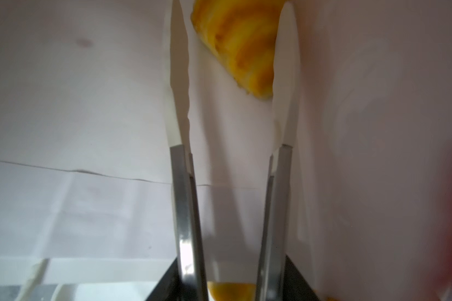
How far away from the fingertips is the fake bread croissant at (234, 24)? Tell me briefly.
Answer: roughly 155mm
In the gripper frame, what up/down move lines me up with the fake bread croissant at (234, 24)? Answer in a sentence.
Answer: The gripper should go 110mm up.
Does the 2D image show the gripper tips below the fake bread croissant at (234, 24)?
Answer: Yes.
